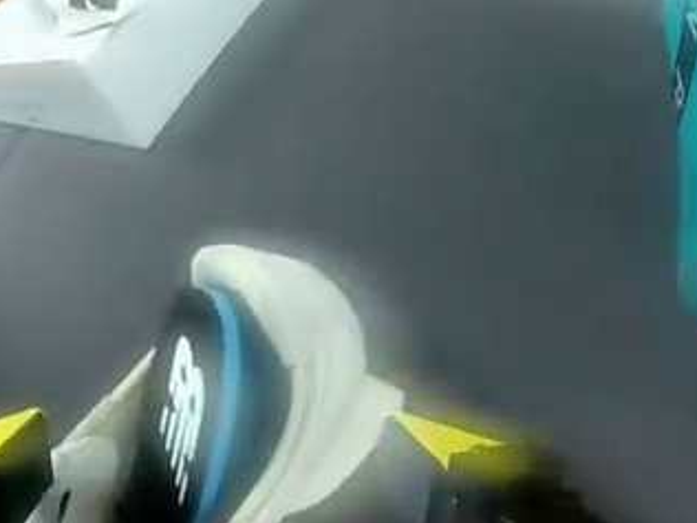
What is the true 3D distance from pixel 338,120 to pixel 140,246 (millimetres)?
Close to 167 mm.
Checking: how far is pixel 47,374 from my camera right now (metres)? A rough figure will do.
About 0.27 m from the camera.
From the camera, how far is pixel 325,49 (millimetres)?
Approximately 361 mm.
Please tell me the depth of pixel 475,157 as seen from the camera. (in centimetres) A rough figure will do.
Its depth is about 28 cm.
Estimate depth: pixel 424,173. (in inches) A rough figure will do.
Approximately 11 in.
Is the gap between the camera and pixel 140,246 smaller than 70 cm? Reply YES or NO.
YES.
